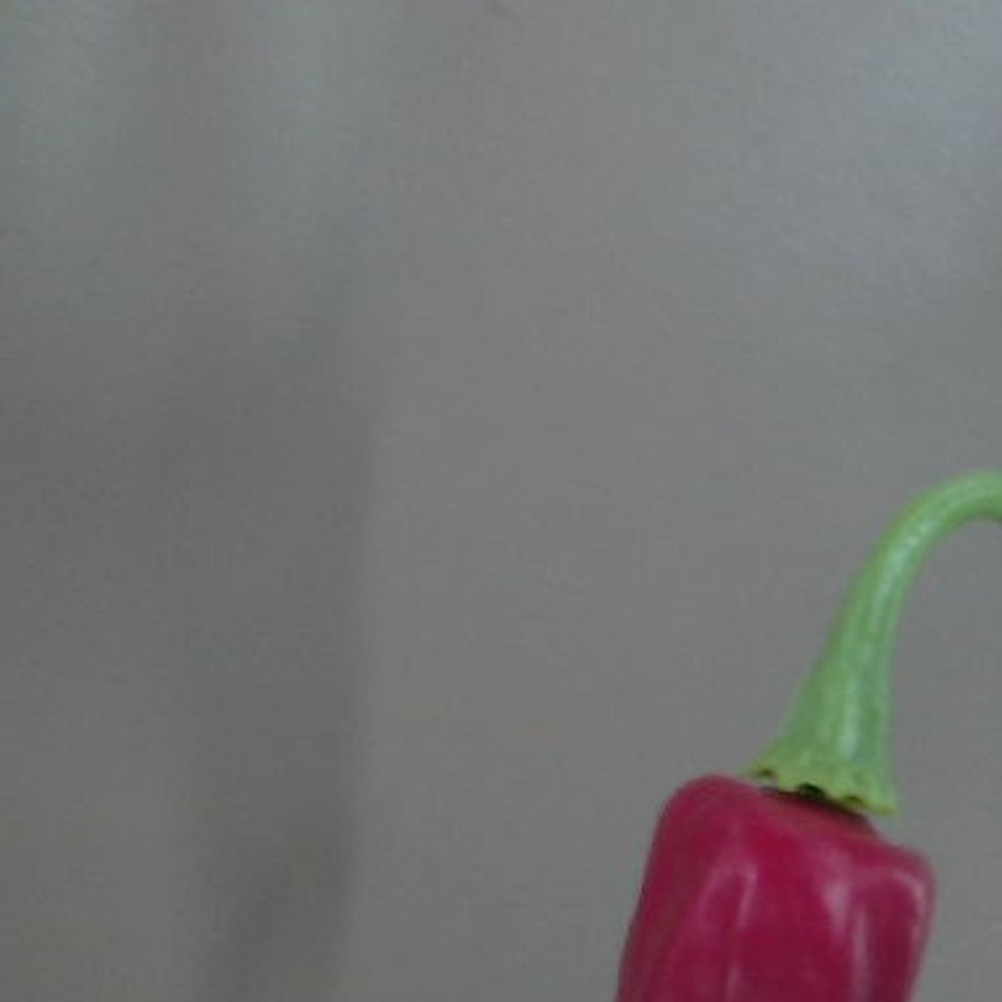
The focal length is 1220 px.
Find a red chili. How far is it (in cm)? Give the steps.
Position in the image: (777, 940)
Opposite edges: (656, 834), (929, 903)
Size in the image = sqrt((929 - 656)**2 + (903 - 834)**2) = 282 px
Physical size ~ 3.0 cm
Depth = focal length * physical size / size in the image = 1220 * 3.0 / 282 = 13.0 cm
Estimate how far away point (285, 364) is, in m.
0.28
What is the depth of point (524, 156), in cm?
29.5
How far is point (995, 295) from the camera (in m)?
0.31
